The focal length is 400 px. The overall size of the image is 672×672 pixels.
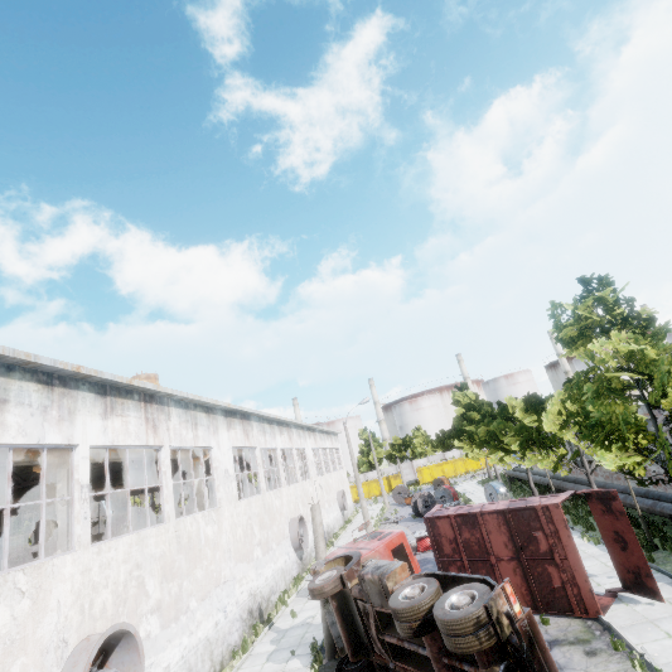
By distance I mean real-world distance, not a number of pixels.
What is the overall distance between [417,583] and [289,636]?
1014 centimetres

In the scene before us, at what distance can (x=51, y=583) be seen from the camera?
9786 millimetres

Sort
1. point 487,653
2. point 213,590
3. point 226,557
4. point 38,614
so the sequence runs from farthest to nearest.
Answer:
point 226,557
point 213,590
point 38,614
point 487,653

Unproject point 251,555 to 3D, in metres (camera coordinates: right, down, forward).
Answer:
(-4.04, 10.59, 20.26)

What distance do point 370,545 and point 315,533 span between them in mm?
2331

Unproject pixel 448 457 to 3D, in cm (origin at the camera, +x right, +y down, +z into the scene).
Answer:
(1983, 2119, 7143)

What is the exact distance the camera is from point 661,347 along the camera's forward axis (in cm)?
1368

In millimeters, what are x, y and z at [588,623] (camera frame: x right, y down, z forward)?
(7263, 8240, 11824)

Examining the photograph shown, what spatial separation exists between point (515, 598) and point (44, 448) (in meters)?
11.5

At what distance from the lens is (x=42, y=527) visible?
10.1 metres

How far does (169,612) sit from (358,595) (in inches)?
246

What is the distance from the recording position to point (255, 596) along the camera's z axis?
19.6 m

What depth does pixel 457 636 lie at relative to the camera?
794 centimetres

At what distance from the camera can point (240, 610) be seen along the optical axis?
58.6 ft

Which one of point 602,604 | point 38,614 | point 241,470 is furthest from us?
point 241,470

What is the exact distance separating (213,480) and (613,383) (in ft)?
54.2

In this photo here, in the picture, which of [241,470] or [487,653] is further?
[241,470]

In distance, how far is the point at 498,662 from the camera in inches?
316

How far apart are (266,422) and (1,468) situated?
1406 centimetres

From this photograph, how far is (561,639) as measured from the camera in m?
11.4

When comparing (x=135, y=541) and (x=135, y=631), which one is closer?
(x=135, y=631)

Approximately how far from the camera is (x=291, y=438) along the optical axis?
107 ft

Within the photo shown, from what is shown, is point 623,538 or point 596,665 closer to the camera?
point 596,665
